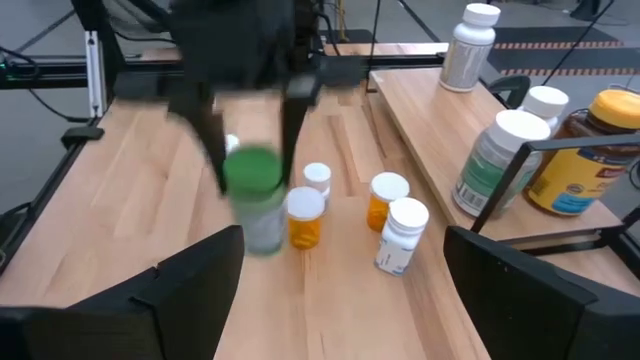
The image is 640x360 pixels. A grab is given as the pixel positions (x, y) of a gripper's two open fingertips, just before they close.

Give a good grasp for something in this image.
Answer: [[374, 221], [430, 242]]

